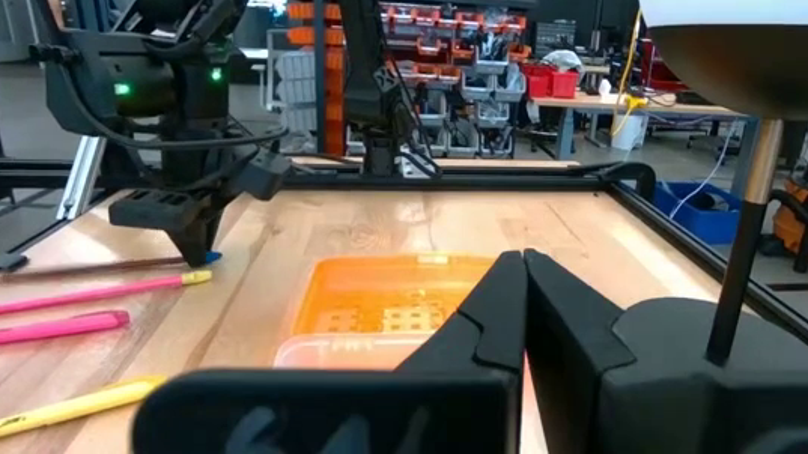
Would shoving the pink pen located at (98, 320) leftward bring it closer to the middle of the picture?
no
If the gripper shifted slightly left, as seen from its camera, would its distance to the pink pen located at (98, 320) become larger or smaller?
smaller
Where, right or left, would the yellow highlighter located at (125, 393) be in a top-bottom flipped copy of the picture?
left
From the viewpoint of someone looking back toward the camera, is the yellow highlighter located at (125, 393) on their right or left?
right
